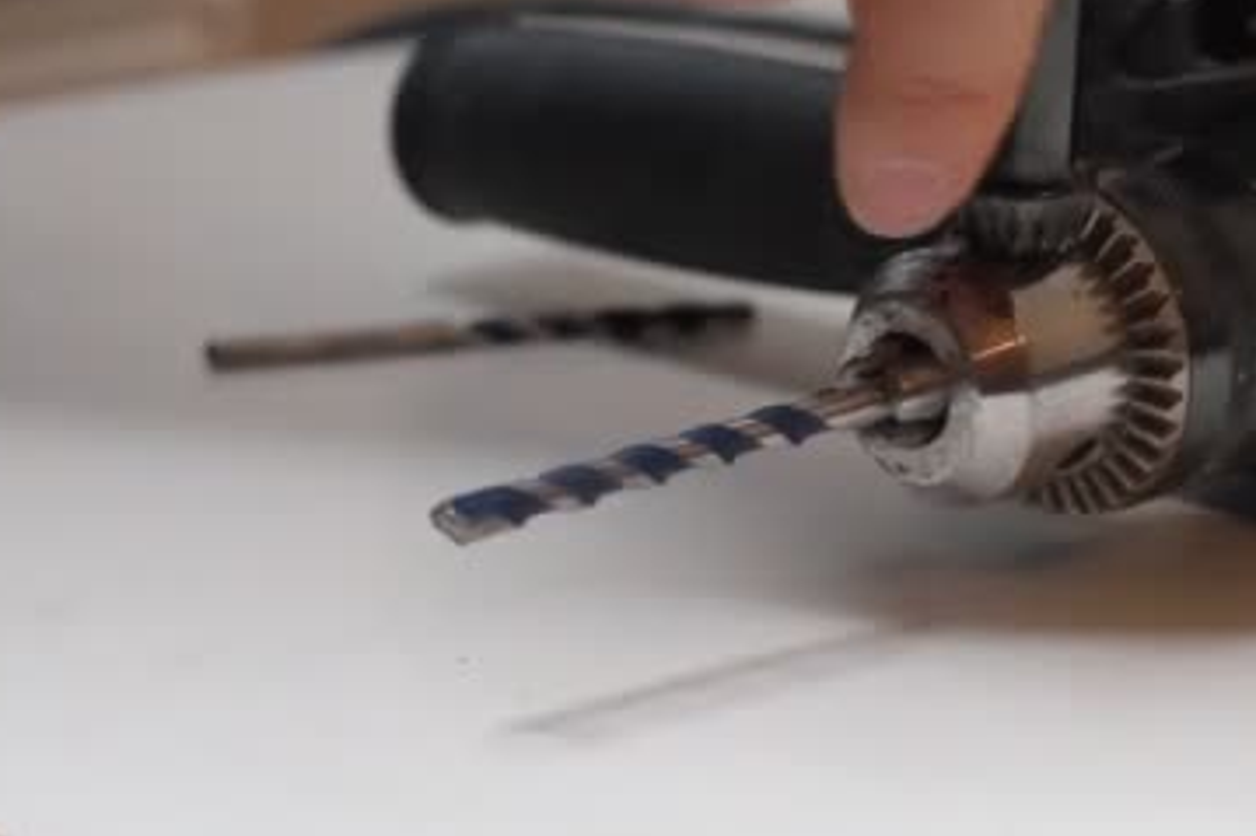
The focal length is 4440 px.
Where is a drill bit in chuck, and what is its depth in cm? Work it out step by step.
Location: (694, 452)
Endpoints: (435, 526), (946, 379)
Span in the image = sqrt((946 - 435)^2 + (526 - 379)^2) = 532 px
True span: about 7.0 cm
Distance from the camera = focal length * true span / span in the image = 4440 * 7.0 / 532 = 58.4 cm
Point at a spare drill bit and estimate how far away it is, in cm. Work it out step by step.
Location: (467, 334)
Endpoints: (208, 355), (746, 313)
Span in the image = sqrt((746 - 208)^2 + (355 - 313)^2) = 540 px
True span: about 8.9 cm
Distance from the camera = focal length * true span / span in the image = 4440 * 8.9 / 540 = 73.2 cm
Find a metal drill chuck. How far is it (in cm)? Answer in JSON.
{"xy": [1114, 344], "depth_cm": 58.9}
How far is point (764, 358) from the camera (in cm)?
72.5
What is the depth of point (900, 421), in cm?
59.2
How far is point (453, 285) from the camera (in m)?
0.782
